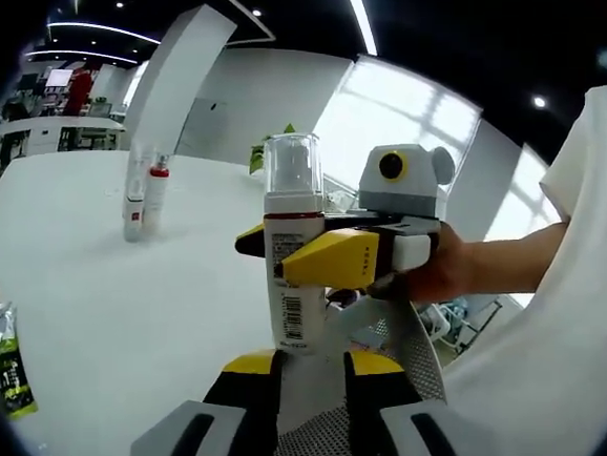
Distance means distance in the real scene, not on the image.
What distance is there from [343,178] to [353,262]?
2.561 m

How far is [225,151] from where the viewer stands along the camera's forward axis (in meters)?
2.982

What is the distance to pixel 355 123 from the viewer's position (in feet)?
7.960

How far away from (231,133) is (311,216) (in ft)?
10.852

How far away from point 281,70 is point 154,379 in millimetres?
3446

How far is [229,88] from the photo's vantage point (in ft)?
9.390

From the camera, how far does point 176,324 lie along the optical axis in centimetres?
23.3

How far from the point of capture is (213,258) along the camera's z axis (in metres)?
0.406

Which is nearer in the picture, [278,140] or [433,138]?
[278,140]

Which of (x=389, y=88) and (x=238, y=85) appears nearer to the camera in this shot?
(x=389, y=88)

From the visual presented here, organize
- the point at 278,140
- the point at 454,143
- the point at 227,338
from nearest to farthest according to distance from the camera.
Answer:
the point at 278,140 < the point at 227,338 < the point at 454,143

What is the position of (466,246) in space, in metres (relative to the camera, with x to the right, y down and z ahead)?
(0.159, 0.014, 0.174)

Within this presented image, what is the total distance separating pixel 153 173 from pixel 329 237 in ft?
1.312

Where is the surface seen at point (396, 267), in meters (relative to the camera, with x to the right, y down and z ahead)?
(0.052, 0.021, 0.115)

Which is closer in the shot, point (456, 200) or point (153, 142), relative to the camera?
point (153, 142)

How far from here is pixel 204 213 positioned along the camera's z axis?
0.573 m

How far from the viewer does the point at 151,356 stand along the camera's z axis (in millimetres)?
172

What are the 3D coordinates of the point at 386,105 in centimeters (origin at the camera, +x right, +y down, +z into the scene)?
(98.5, -150.8, 226.8)

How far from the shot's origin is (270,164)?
0.107 meters

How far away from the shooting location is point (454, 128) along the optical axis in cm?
202.6

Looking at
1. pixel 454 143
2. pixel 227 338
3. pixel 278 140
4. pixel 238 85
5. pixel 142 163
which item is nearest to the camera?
pixel 278 140

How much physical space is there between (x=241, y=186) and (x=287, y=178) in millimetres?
991

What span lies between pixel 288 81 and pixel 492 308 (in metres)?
3.751
